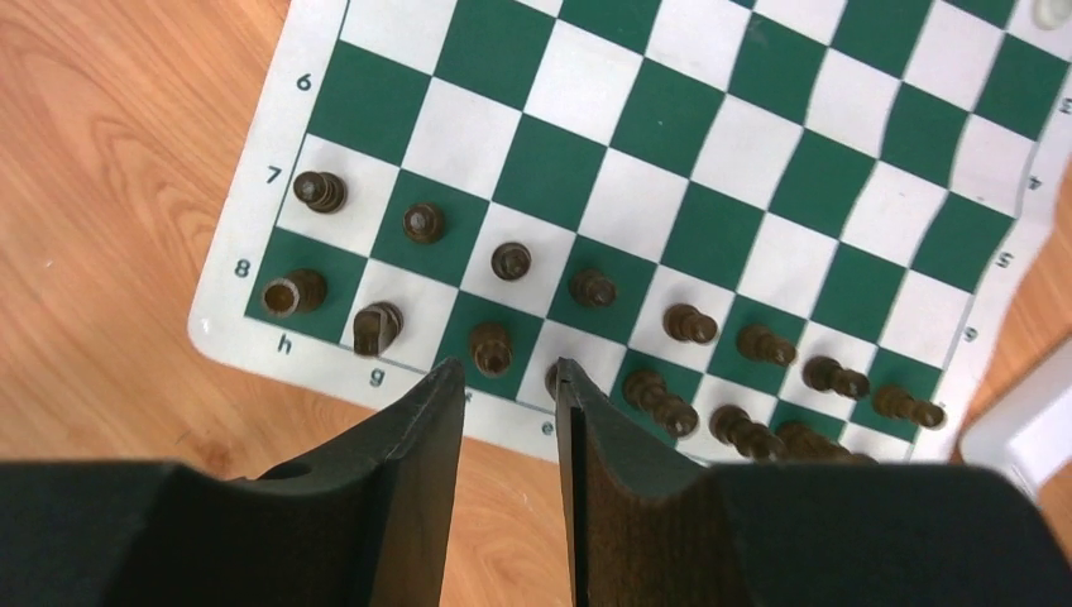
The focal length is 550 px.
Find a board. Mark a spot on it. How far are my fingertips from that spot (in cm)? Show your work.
Where the fingertips would meet: at (509, 371), depth ≈ 14.9 cm
Board: at (783, 157), depth ≈ 22.8 cm
Forward = object depth - fingertip depth = 22.8 - 14.9 = 7.9 cm
Right of the fingertips ≈ 11.2 cm
Down from the fingertips ≈ -8.0 cm
Total distance = sqrt(forward^2 + right^2 + down^2) = sqrt(7.9^2 + 11.2^2 + (-8.0)^2) = 15.9 cm
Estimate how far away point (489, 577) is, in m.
0.234
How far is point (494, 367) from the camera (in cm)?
19.0
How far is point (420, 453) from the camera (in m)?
0.090
